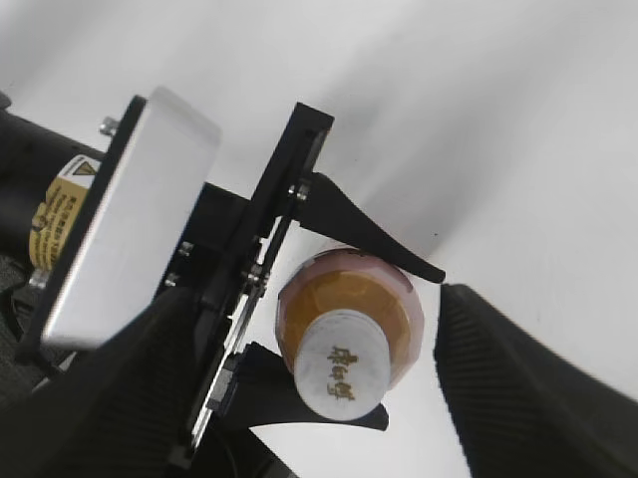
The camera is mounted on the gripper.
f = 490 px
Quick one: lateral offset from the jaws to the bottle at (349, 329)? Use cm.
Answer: 1.0 cm right.
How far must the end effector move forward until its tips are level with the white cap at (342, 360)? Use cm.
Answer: 1.5 cm.
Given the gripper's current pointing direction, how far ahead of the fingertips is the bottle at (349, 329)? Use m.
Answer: 0.021 m.
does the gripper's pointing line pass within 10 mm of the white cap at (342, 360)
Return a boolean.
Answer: False
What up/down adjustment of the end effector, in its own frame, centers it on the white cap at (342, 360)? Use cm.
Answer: 2.5 cm down.
